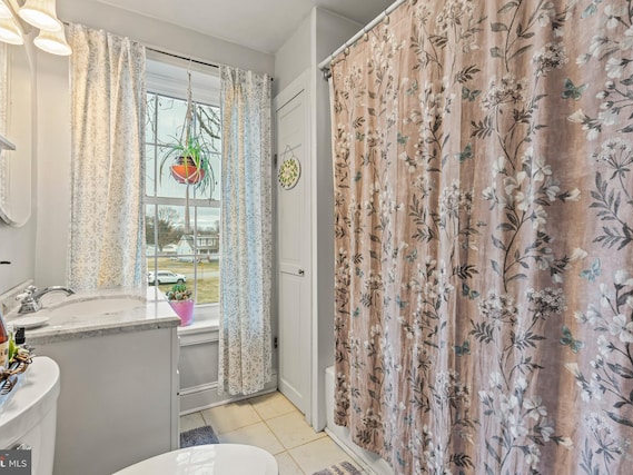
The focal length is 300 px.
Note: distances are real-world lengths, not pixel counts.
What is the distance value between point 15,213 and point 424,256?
5.88 ft

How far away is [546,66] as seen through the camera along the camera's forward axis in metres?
0.86

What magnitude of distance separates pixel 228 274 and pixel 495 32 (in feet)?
6.36

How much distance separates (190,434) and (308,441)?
740mm

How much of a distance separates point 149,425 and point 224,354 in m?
1.01

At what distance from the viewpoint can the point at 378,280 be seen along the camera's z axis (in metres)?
1.47

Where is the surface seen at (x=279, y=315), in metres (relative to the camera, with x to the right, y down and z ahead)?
(-0.29, 0.62, 2.36)

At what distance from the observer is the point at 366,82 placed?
152 centimetres

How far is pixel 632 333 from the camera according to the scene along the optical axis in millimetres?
711

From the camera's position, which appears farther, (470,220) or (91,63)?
(91,63)

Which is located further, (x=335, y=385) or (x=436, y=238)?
(x=335, y=385)

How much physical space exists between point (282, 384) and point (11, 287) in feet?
5.79

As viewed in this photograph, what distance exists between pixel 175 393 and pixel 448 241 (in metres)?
1.24

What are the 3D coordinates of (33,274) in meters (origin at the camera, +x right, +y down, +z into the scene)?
(-1.61, 0.21, 1.66)

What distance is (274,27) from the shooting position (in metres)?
2.08

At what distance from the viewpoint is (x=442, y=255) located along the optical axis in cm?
113

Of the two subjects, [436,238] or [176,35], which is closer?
[436,238]

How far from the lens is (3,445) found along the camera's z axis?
521 millimetres

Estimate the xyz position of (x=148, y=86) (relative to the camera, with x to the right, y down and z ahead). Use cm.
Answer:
(-125, -113, 220)

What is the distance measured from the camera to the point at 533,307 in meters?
0.87

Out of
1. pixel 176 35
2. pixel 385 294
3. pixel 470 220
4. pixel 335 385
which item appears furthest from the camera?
pixel 176 35

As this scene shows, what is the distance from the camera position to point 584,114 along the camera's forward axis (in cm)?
80

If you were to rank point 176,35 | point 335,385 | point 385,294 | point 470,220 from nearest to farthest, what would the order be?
point 470,220 < point 385,294 < point 335,385 < point 176,35
